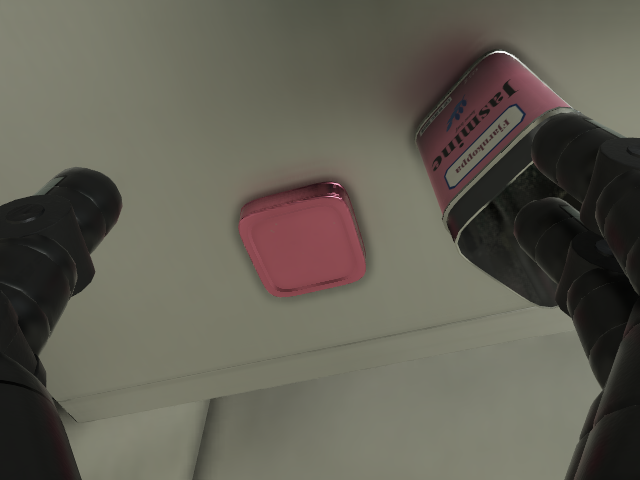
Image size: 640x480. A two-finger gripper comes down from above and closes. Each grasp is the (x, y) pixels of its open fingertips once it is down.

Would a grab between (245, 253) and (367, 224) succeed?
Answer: Yes

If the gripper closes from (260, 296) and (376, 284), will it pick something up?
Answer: No

